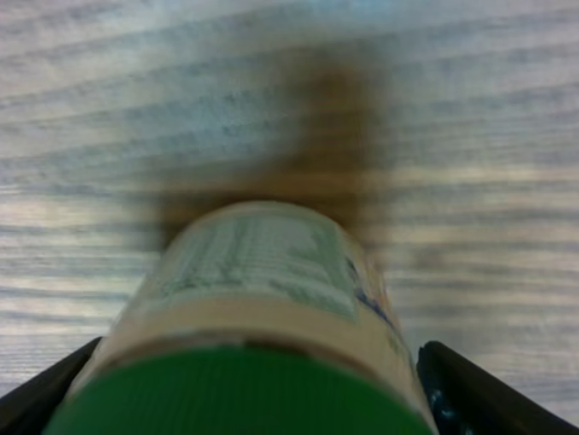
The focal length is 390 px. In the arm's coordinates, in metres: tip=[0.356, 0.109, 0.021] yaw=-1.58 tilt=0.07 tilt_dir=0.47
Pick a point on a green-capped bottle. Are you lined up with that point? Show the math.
Green-capped bottle: pixel (253, 303)
Spot straight below the gripper: (275, 297)
Gap right in the picture ≈ -0.002 m
Gap up in the picture ≈ 0.028 m
Picture right, in the arm's axes = (cos(yaw), sin(yaw)) = (cos(-1.58), sin(-1.58)) = (-0.009, -1.000)
Picture up, in the arm's axes = (-sin(yaw), cos(yaw)) = (1.000, -0.009)
Move = gap right * picture right + gap up * picture up = -0.002 * (-0.009, -1.000) + 0.028 * (1.000, -0.009) = (0.028, 0.002) m
Target = tip + move = (0.356, 0.109) + (0.028, 0.002) = (0.384, 0.111) m
Distance to move = sqrt(0.028^2 + 0.002^2) = 0.028 m
Lined up (within 0.02 m)? 0.028 >= 0.02, so no
